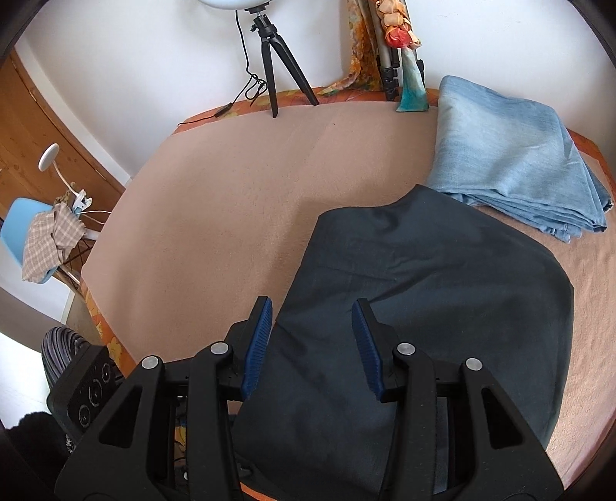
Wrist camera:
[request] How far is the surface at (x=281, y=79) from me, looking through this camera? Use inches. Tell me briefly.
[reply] I'd say 17.5 inches.
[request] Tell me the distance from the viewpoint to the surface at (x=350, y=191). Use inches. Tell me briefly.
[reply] About 10.9 inches from the camera.
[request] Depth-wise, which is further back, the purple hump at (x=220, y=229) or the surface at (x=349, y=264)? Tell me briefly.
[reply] I can't spot any purple hump.
